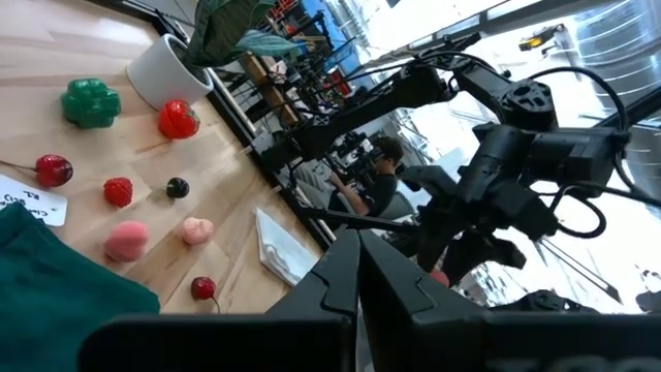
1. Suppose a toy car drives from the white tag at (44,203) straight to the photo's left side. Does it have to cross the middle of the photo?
no
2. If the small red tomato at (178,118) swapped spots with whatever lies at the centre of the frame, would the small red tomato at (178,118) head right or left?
right
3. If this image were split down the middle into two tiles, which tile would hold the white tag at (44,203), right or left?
left
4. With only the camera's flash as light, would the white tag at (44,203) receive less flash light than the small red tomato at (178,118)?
no
